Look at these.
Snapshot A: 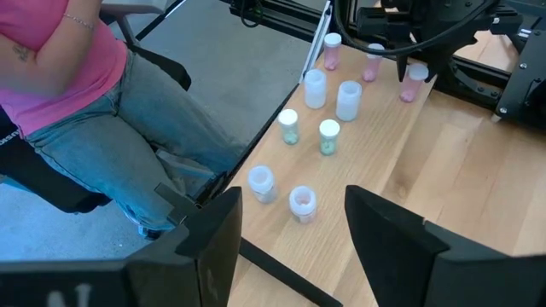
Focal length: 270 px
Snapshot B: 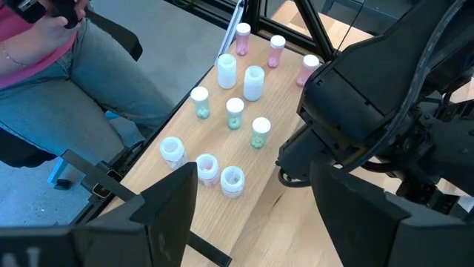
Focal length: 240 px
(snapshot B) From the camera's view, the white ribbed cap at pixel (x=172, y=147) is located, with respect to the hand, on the left.
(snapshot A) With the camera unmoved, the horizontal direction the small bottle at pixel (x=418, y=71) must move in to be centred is left.
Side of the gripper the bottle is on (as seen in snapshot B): right
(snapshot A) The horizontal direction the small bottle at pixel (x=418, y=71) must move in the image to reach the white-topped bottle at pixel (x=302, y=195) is left.
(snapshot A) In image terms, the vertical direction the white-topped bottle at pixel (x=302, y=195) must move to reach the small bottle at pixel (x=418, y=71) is up.
